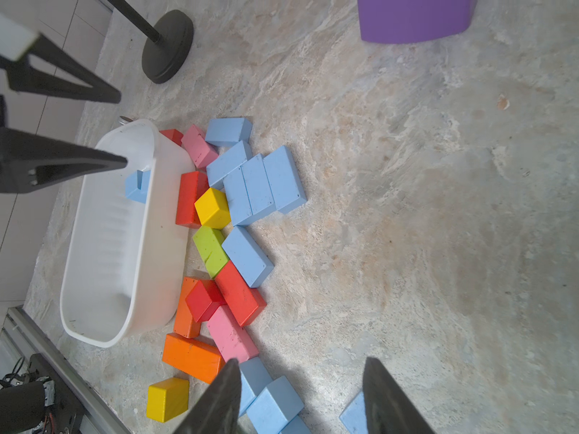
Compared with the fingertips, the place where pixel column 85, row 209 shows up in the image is higher.
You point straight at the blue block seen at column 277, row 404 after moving 2.1 cm left and 12.1 cm down.
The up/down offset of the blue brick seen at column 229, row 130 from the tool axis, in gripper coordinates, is 5.6 cm up.
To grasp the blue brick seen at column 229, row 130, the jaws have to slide left.
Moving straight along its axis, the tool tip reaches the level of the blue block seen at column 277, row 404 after 5.7 cm.
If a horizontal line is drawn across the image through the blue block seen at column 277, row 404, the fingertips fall above it.
